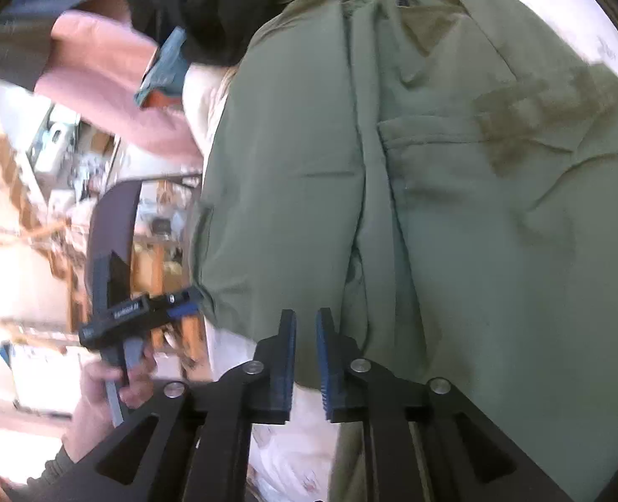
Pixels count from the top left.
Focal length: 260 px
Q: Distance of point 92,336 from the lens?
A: 0.204 m.
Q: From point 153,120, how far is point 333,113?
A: 0.741 m.
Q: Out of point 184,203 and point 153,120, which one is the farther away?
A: Point 184,203.
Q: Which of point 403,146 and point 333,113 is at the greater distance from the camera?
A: Point 333,113.
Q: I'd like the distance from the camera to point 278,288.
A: 0.189 m.
